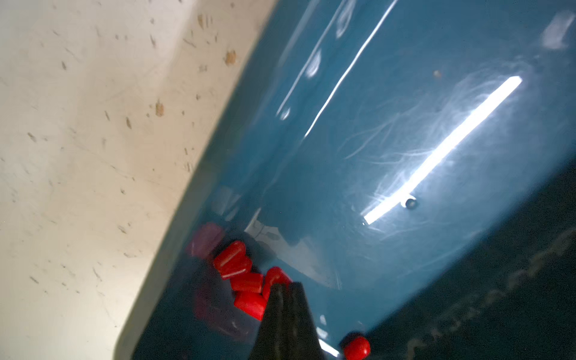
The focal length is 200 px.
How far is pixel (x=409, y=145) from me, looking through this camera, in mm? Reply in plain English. Looking through the camera, pixel (x=409, y=145) is about 96 mm away.
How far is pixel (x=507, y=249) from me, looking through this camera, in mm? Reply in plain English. Looking through the camera, pixel (x=507, y=249) is about 106 mm away.
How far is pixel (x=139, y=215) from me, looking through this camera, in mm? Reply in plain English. Looking through the camera, pixel (x=139, y=215) is about 123 mm away.
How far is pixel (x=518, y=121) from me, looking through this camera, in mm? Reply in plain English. Looking through the camera, pixel (x=518, y=121) is about 88 mm away.
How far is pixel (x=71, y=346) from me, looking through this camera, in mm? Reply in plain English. Looking through the camera, pixel (x=71, y=346) is about 170 mm away.
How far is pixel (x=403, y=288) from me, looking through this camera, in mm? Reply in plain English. Looking through the camera, pixel (x=403, y=288) is about 120 mm away.
